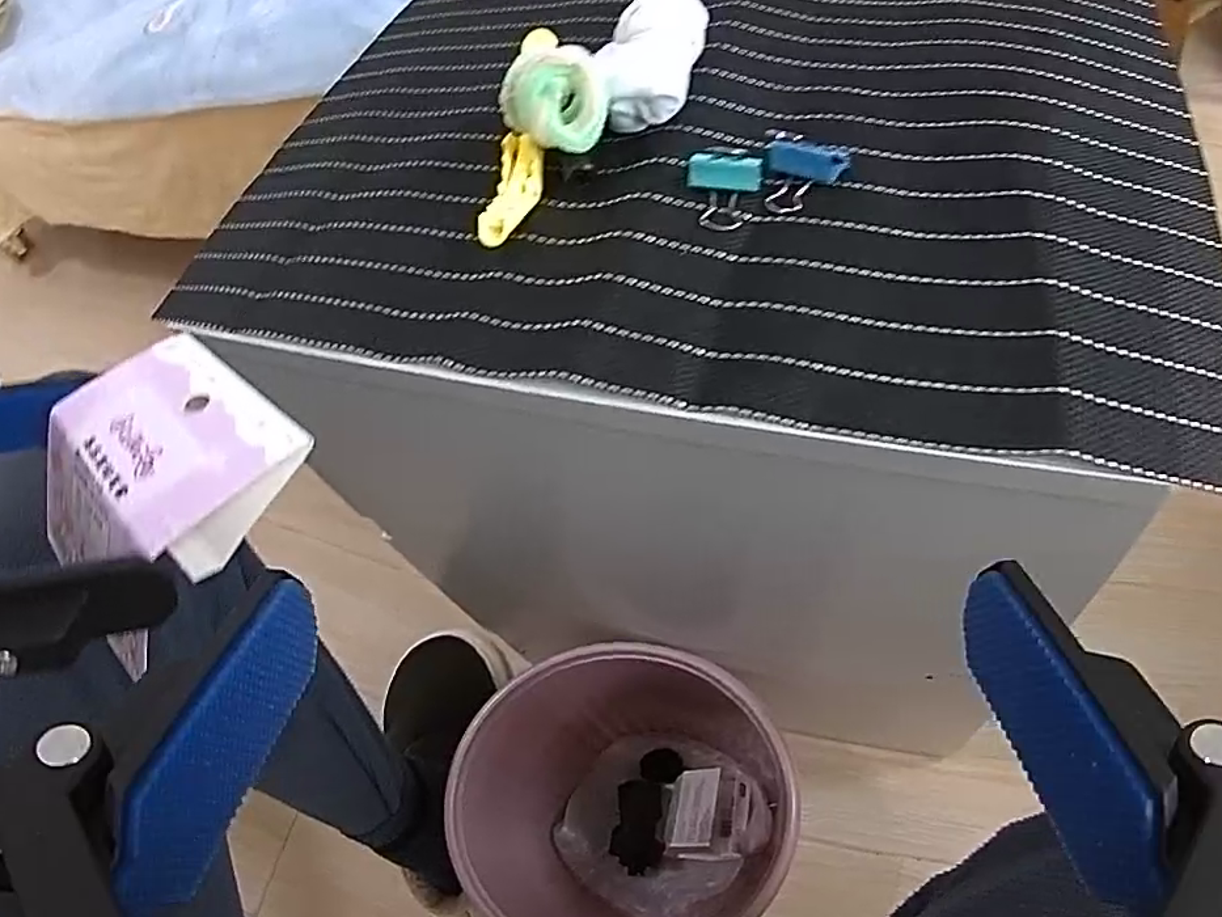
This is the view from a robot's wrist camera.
Do you know how wide the green scrunchie near column 557, row 98 is? A rough figure will do. Don't use digits. Answer: Four centimetres.
Tell me how far it is between the pinkish trash bin near column 550, row 726 and the green scrunchie near column 557, row 98. A rough figure will do. Don't use digits. Answer: Forty-two centimetres.
i need the depth for the green scrunchie near column 557, row 98
A rough figure will do. Don't use digits. Answer: Twenty-eight centimetres.
